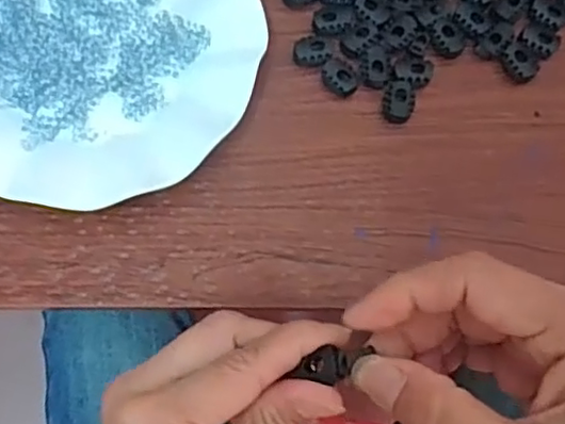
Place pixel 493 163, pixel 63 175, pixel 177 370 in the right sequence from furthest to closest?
1. pixel 493 163
2. pixel 63 175
3. pixel 177 370

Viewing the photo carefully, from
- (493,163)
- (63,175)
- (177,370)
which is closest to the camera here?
(177,370)

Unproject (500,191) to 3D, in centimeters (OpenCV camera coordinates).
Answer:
(11.7, -1.1, 36.9)

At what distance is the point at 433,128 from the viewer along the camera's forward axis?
1.242ft

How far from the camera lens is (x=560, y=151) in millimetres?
376

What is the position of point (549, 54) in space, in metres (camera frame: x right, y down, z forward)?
(0.151, -0.089, 0.389)

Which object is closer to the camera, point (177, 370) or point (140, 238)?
point (177, 370)

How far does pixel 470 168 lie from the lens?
1.222ft

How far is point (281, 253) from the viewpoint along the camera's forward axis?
358 millimetres

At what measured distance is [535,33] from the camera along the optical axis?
0.389 meters

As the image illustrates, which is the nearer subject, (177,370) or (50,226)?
(177,370)

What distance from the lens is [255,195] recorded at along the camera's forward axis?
365mm

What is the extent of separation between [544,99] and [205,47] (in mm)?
193

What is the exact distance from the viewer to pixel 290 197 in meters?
0.366

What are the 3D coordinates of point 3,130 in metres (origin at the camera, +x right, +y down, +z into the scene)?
(-0.148, -0.043, 0.348)

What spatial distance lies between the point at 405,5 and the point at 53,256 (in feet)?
0.788

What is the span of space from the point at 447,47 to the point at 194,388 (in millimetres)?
251

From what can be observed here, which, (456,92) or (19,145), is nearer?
(19,145)

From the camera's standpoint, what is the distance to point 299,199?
1.202 ft

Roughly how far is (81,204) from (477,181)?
0.692 ft

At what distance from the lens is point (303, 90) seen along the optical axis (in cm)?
38.2

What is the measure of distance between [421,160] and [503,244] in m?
0.062

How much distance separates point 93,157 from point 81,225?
0.037 meters
